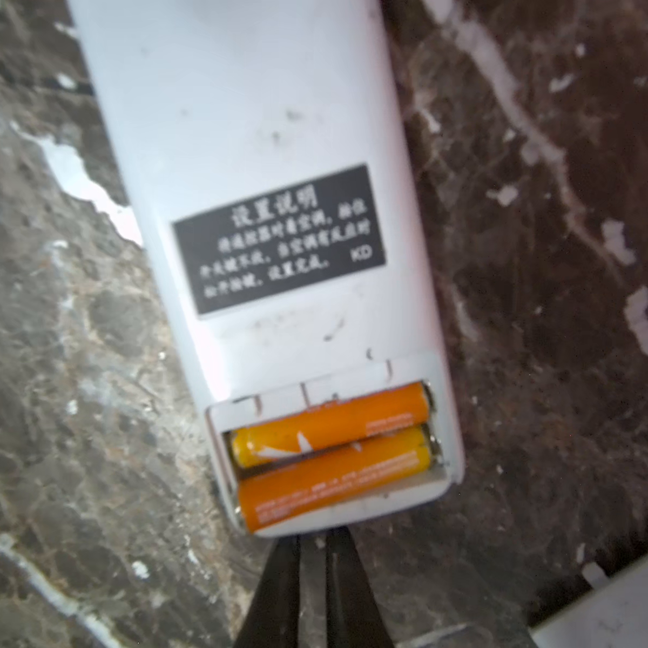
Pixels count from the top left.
claw tip to the loose white cover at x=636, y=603 distance - 9.3 cm.
the remote control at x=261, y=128 gripper-relative location - 0.7 cm left, then 8.9 cm up, then 1.1 cm forward.
